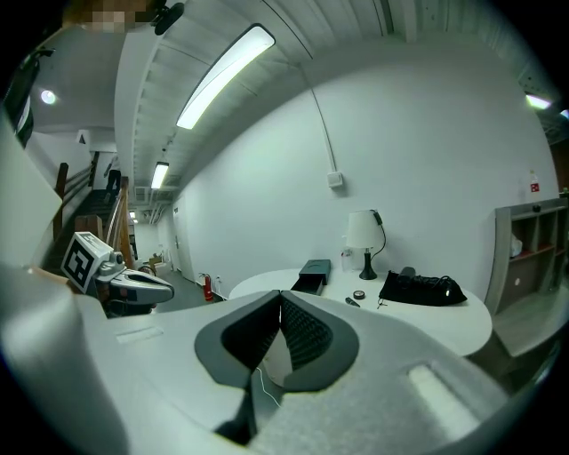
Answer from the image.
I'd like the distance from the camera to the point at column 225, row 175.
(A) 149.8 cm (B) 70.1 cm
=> A
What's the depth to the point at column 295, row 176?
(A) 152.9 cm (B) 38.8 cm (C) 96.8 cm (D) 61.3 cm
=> C
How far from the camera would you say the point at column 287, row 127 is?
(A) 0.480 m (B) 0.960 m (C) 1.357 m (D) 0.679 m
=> B
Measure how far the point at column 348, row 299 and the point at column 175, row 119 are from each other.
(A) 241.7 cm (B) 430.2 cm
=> A
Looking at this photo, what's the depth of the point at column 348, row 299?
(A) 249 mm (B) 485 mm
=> B
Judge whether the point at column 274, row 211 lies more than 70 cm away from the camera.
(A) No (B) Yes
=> B
